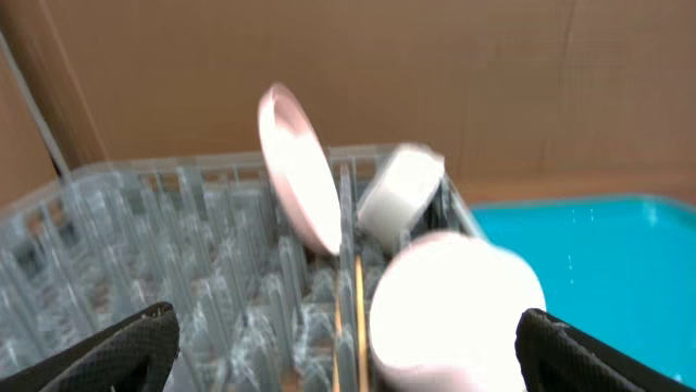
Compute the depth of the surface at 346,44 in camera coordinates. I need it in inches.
Around 20.7 inches.
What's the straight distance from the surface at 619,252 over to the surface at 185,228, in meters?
Straight line: 0.542 meters.
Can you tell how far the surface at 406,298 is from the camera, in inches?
That's 8.9 inches.
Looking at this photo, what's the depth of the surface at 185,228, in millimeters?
Roughly 490 millimeters from the viewpoint.
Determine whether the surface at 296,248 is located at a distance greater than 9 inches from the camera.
yes
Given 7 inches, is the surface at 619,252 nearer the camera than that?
no
